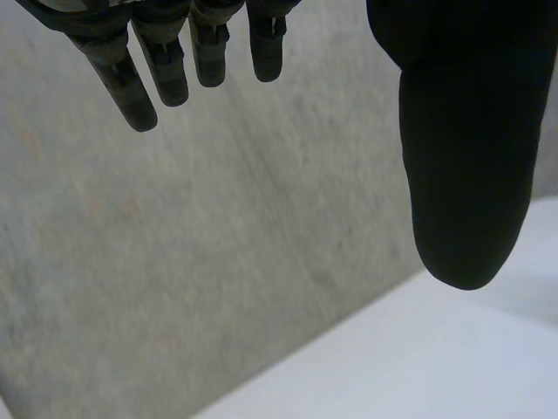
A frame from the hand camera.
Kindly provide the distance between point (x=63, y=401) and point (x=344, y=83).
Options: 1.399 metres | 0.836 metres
0.836 metres
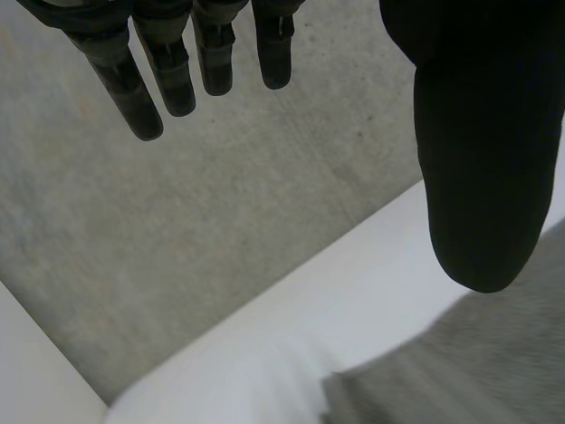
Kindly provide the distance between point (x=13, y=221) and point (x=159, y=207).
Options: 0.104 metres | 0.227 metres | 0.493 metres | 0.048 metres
0.227 metres
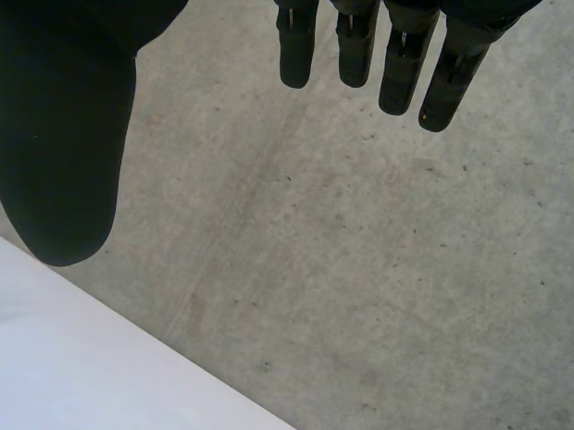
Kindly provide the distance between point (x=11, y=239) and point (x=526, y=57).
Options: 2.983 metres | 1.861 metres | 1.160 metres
1.160 metres
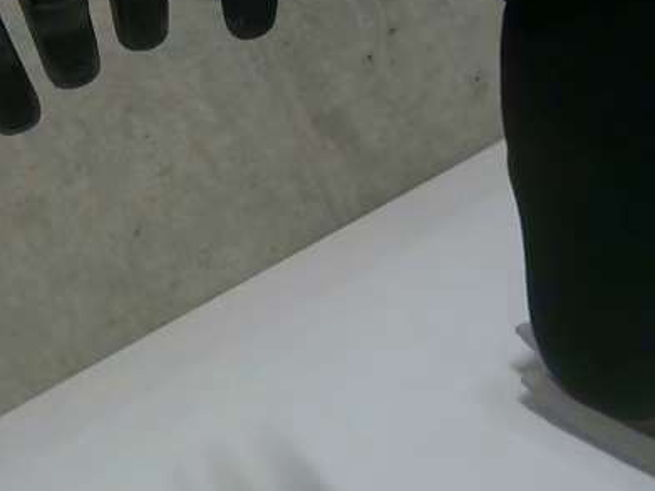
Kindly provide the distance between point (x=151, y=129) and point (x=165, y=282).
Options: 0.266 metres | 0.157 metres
0.157 metres
